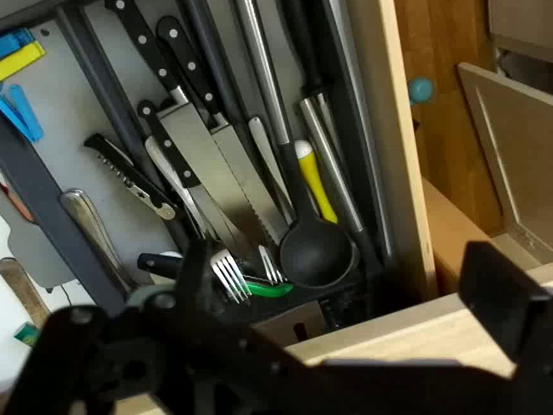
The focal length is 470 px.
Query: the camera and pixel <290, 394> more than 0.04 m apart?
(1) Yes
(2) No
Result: 1
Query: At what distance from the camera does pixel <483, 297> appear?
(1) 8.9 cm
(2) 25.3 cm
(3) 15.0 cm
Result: 3
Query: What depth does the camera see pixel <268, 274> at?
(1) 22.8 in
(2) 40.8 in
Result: 1
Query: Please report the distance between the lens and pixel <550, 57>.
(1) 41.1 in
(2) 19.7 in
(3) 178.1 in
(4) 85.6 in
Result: 1
